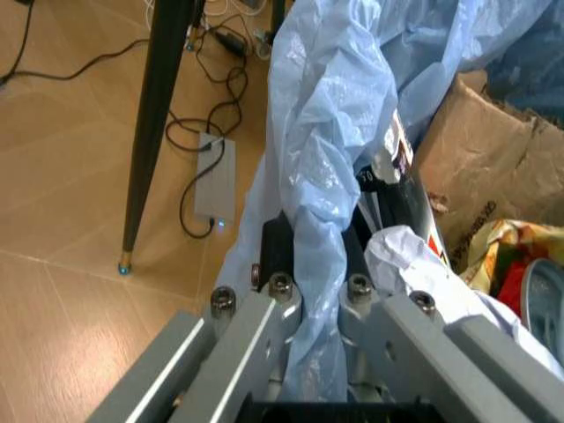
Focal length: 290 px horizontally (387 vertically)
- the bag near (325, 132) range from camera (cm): 9
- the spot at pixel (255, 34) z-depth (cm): 140
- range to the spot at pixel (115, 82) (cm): 102
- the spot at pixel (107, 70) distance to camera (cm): 103
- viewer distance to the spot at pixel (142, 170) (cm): 56
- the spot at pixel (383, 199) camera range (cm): 13
